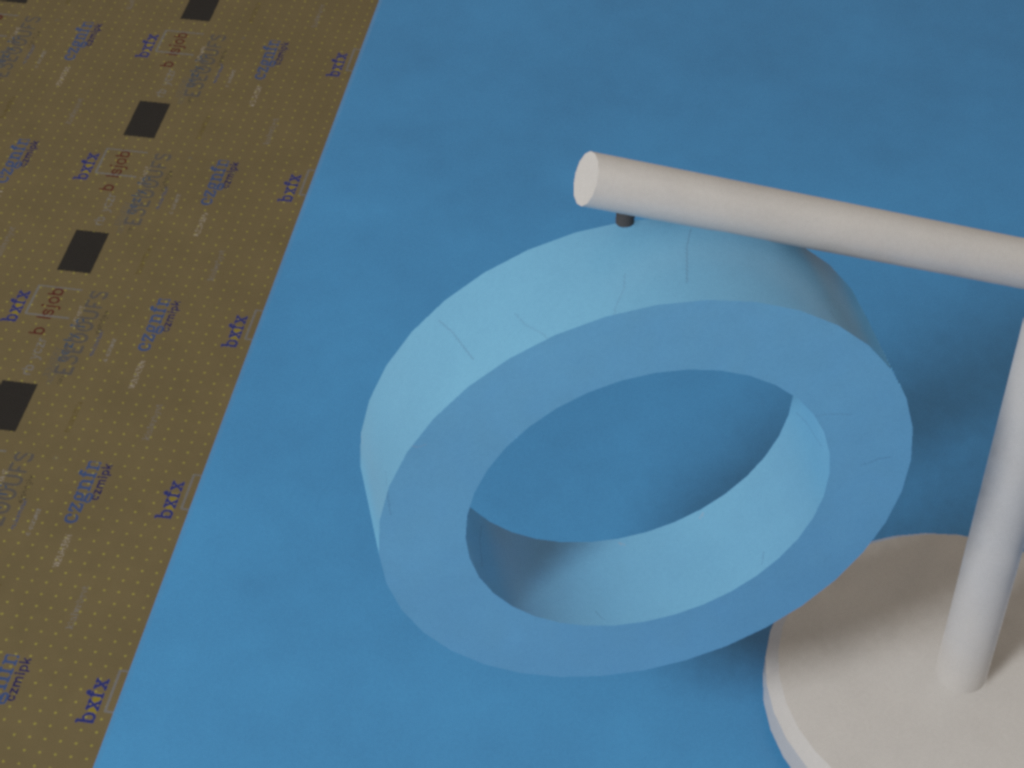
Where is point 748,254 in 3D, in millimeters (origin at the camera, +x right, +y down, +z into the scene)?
(45, -25, 377)

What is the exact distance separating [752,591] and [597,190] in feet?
0.357

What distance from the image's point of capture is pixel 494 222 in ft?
2.160

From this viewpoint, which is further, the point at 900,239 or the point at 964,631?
the point at 964,631

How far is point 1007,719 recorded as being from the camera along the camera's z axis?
0.500 metres

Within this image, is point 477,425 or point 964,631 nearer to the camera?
point 477,425

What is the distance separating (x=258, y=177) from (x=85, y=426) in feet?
1.274

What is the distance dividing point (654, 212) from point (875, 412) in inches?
2.52

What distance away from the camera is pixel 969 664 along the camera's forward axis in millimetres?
497

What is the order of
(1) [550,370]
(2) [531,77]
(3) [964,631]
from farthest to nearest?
(2) [531,77]
(3) [964,631]
(1) [550,370]

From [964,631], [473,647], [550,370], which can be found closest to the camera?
[550,370]

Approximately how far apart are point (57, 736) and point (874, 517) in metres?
1.283

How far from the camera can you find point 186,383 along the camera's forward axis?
6.168 ft

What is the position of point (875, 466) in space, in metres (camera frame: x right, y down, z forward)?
(0.075, 0.017, 0.407)

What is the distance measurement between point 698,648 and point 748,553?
2.6 cm

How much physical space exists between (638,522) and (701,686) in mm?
59

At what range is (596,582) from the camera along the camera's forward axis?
1.424ft

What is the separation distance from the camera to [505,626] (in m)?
0.418

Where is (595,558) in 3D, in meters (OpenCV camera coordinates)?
(0.019, 0.039, 0.439)

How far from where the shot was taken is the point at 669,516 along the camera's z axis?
56.6cm

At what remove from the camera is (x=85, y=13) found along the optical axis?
7.590 feet

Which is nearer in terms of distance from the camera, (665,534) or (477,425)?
(477,425)

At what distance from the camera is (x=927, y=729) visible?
0.498 meters
